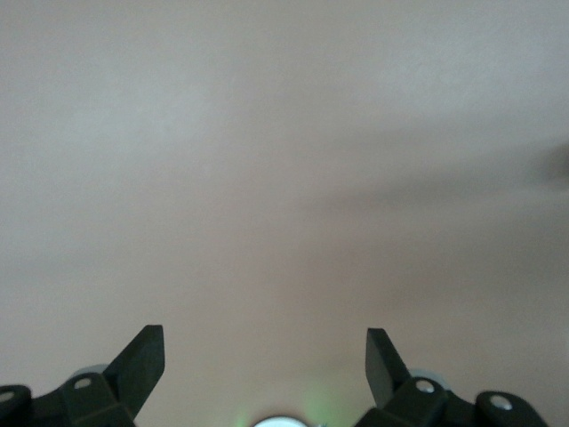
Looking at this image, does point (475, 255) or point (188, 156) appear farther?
point (475, 255)

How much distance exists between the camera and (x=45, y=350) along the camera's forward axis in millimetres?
644

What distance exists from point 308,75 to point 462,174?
0.32m

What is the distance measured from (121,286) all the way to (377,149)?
512 mm

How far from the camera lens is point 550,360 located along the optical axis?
71.3cm

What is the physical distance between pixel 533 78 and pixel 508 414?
64.8cm

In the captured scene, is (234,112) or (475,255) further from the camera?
(475,255)

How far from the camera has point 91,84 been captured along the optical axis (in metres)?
0.53

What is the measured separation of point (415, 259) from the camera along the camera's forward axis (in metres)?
0.64

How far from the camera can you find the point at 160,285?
0.62 metres

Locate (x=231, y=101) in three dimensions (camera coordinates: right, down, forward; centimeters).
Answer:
(-8.9, -18.4, 54.7)

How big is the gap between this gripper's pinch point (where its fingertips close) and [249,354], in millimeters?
550

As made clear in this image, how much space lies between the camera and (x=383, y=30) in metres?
0.53

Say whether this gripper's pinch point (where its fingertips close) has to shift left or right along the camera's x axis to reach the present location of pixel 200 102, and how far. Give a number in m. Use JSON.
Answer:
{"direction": "left", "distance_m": 0.127}

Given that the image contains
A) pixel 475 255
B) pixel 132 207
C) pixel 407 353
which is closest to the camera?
pixel 132 207

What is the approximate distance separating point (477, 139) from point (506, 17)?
18.7 cm

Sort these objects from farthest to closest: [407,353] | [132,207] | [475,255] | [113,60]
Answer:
[407,353]
[475,255]
[132,207]
[113,60]

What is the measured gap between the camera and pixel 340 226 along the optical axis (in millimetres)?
612

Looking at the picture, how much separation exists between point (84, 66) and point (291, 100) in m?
0.32

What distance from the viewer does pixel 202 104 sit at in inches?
21.48

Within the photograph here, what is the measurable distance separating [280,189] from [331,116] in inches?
5.74

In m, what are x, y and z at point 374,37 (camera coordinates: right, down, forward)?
(0.136, -0.280, 0.534)

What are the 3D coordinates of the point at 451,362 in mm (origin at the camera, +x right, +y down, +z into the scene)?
(336, 298, 701)

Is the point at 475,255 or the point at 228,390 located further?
the point at 228,390

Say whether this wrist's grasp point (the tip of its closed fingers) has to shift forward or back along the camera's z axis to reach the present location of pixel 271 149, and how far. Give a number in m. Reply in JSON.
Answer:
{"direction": "forward", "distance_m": 0.406}

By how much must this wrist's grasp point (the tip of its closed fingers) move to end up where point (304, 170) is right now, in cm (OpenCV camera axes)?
(3.9, -14.1, 41.8)

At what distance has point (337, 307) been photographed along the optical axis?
0.65 metres
